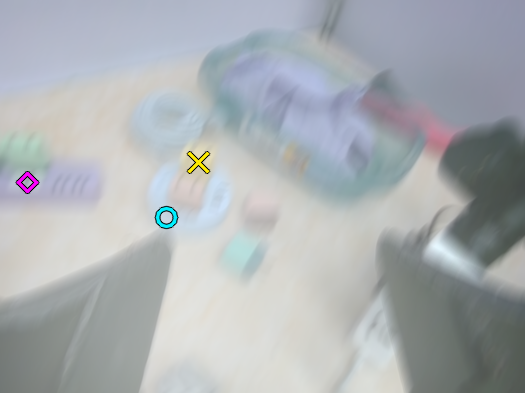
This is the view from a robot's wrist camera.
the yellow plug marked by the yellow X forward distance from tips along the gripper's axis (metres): 0.24
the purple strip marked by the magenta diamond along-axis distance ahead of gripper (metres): 0.20
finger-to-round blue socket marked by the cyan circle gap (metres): 0.32
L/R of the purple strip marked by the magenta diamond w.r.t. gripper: left
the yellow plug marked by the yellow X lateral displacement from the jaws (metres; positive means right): -0.10
